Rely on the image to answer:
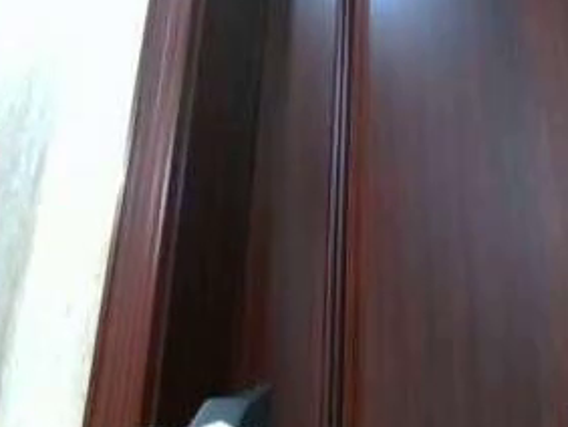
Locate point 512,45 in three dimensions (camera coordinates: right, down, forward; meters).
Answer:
(0.227, -0.126, 0.623)

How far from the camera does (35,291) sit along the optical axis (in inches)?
30.71

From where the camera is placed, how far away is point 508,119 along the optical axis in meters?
0.60

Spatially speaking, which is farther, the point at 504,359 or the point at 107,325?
the point at 107,325

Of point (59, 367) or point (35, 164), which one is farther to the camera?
point (35, 164)

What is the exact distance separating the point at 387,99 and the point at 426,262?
0.16 meters

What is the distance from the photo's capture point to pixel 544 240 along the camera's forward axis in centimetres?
54.1

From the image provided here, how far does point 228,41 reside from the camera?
30.29 inches

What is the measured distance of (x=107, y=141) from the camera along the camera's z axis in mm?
795

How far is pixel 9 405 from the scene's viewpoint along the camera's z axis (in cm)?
73.9

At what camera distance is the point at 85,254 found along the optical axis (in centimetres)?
75.2

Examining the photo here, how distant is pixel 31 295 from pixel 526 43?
572mm

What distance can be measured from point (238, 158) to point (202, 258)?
10.7 centimetres

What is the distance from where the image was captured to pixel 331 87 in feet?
2.47

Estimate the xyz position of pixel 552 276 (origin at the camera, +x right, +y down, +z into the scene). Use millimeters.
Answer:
(225, 40, 525)

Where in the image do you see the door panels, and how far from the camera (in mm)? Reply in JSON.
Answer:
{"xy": [550, 97], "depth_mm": 579}

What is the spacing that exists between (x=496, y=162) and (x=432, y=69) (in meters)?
0.12

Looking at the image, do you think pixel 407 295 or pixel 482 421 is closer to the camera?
pixel 482 421
